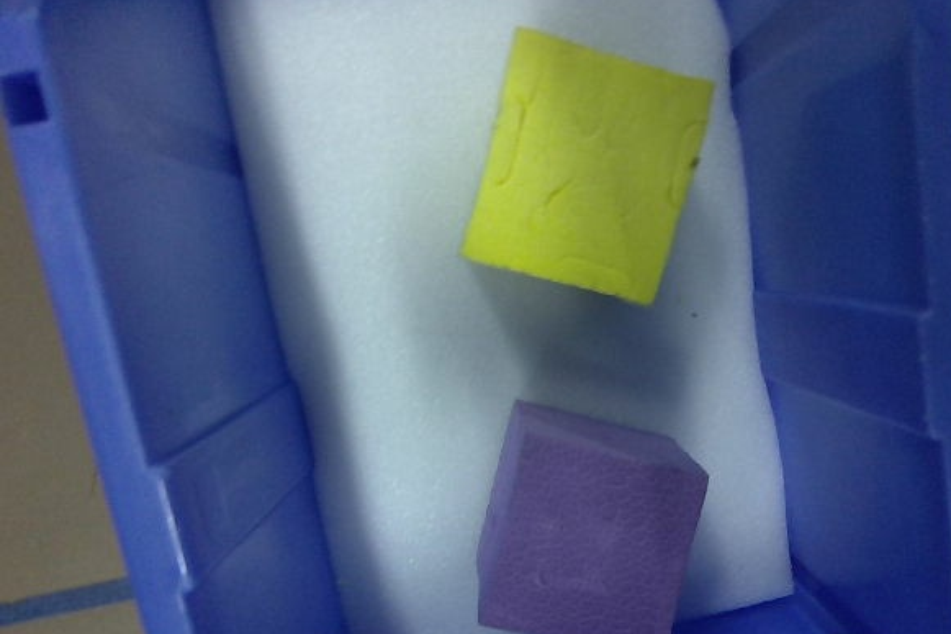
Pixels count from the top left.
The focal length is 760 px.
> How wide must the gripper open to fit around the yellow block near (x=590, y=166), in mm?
56 millimeters
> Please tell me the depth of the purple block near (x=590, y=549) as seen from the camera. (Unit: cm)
22.8 centimeters
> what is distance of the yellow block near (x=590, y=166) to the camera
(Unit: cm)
21.0 centimeters
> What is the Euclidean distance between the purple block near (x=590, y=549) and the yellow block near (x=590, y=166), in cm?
11.2 centimeters
